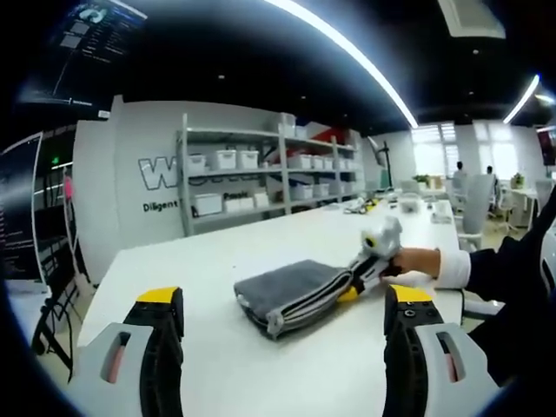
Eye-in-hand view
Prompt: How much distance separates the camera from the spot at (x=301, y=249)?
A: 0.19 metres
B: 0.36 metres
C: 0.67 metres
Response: C

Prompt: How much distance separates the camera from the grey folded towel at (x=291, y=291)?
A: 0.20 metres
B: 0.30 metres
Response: B

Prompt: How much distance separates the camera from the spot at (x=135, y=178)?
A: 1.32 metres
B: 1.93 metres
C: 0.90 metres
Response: B

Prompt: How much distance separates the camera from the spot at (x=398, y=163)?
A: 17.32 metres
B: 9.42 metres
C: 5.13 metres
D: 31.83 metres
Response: C

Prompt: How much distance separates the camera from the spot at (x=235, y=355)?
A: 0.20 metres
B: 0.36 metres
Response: A

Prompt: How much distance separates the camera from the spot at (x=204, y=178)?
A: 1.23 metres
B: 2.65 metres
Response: B

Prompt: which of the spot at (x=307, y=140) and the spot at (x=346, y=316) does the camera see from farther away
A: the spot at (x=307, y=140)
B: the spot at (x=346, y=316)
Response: A

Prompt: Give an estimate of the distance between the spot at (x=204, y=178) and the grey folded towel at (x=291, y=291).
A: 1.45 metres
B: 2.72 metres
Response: B

